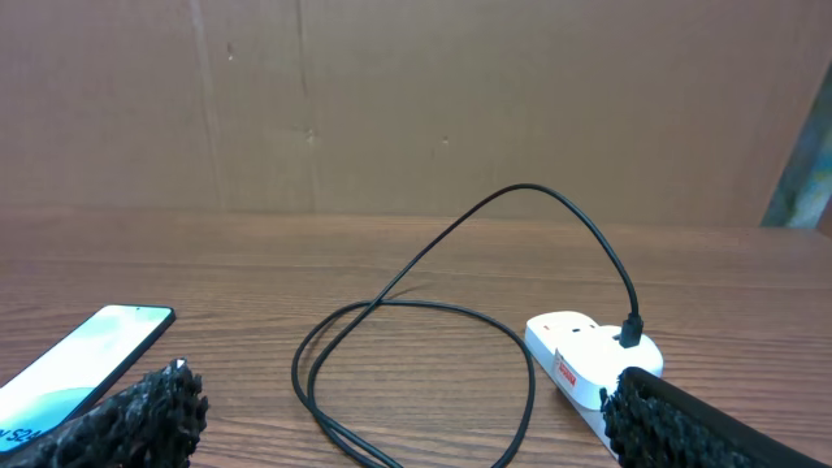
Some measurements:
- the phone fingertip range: 36.1 centimetres
